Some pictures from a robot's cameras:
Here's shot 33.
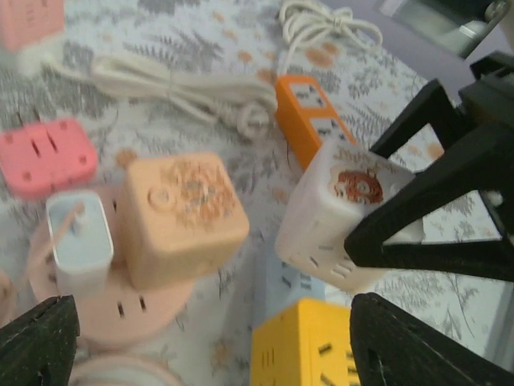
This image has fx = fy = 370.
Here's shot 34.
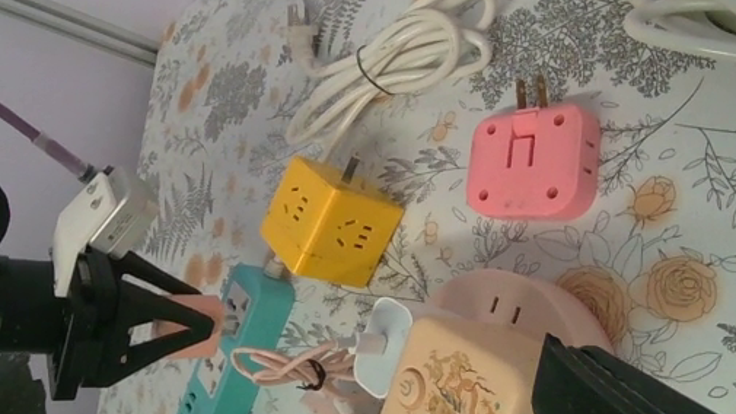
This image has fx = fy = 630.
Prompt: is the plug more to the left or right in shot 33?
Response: left

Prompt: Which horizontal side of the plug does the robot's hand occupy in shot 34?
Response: left

